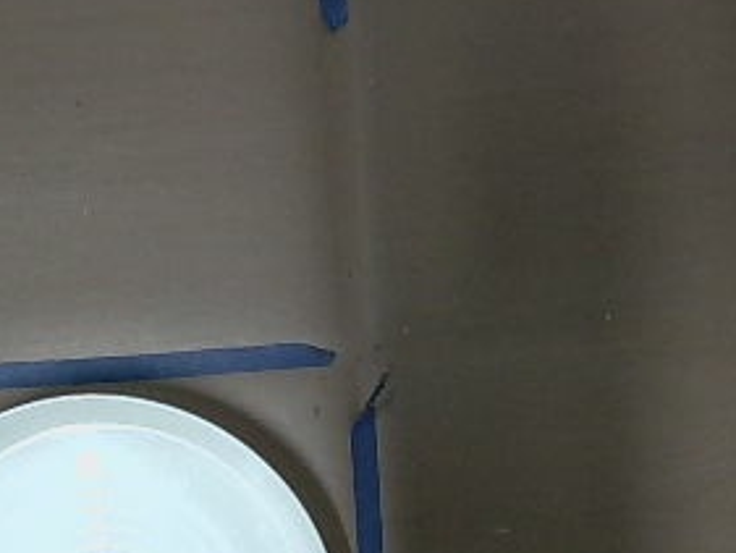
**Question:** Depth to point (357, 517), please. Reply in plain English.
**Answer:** The range from the camera to point (357, 517) is 46cm.

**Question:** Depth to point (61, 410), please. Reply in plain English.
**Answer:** The range from the camera to point (61, 410) is 44cm.

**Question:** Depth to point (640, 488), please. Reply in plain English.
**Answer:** The range from the camera to point (640, 488) is 46cm.

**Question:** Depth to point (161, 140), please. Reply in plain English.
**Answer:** The range from the camera to point (161, 140) is 45cm.

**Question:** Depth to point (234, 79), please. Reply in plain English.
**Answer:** The range from the camera to point (234, 79) is 45cm.

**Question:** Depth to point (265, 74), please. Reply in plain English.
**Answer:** The range from the camera to point (265, 74) is 45cm.

